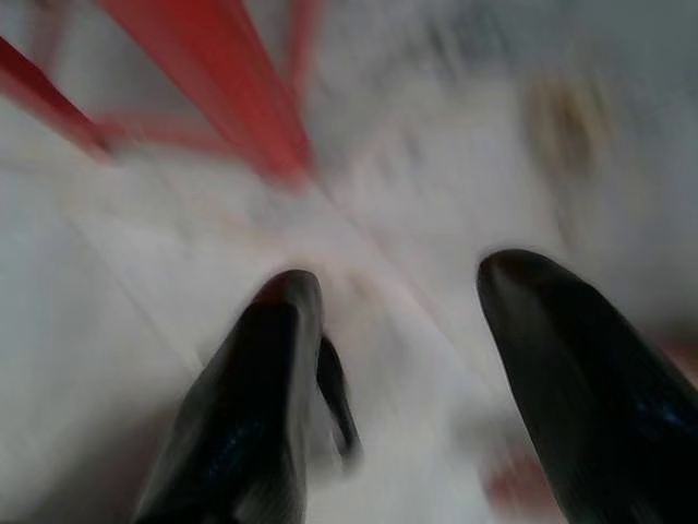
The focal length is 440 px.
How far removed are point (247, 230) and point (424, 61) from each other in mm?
347

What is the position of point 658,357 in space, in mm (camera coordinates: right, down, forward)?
(44, 14, 62)

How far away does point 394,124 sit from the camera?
61.8 cm

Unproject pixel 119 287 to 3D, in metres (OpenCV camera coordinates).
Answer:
(-0.336, 0.046, 0.642)

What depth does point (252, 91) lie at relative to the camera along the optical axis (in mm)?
387

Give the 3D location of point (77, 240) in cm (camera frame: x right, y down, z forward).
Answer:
(-40.4, -2.3, 65.2)

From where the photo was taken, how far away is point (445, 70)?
617mm

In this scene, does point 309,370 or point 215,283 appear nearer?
point 309,370

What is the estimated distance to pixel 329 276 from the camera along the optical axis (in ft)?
2.057

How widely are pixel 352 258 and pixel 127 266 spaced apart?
330 mm

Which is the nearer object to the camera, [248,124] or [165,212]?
[248,124]

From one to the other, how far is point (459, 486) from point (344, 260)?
0.357 meters

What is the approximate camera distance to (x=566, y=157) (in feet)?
2.066

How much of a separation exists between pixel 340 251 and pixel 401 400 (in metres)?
0.226

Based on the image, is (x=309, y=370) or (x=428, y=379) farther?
(x=428, y=379)

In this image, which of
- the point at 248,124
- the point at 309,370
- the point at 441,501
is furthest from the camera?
the point at 441,501

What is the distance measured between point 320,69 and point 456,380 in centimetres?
47.9

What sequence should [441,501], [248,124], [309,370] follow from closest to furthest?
[309,370]
[248,124]
[441,501]

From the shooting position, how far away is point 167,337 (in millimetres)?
638

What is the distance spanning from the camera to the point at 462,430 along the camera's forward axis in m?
0.613

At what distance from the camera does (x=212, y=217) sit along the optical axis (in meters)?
0.628

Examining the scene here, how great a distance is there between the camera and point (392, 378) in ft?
2.034

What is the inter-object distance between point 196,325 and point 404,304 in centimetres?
30.0
